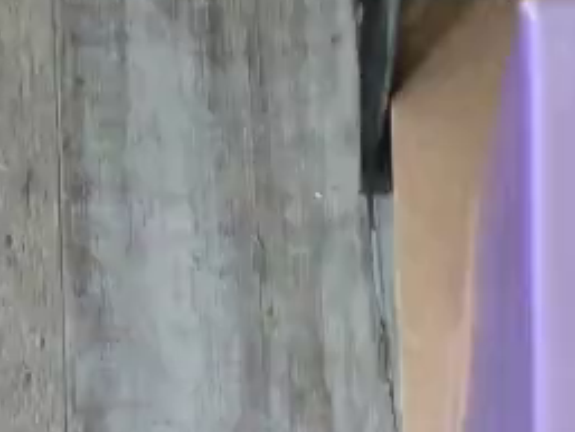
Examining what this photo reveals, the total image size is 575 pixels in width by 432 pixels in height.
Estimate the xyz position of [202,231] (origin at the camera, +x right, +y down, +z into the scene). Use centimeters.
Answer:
(-2.4, 0.4, 37.9)

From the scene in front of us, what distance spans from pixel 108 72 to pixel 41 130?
0.082 ft

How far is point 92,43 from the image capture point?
389 millimetres

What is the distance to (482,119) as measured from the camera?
30.6 centimetres

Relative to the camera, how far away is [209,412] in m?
0.370

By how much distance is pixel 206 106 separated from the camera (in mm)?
385

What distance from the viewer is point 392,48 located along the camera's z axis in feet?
0.896

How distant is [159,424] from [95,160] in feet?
0.251

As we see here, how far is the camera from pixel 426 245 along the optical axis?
30.1cm

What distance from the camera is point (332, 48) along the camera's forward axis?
15.28 inches

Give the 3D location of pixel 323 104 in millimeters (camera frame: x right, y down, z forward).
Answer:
(10, -32, 385)

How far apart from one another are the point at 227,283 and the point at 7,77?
0.085 metres

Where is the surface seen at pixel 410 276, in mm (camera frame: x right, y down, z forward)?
(28, 13, 301)

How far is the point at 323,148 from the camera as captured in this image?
383mm

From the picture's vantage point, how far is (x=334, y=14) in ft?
1.280

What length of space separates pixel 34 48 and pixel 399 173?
0.134 metres
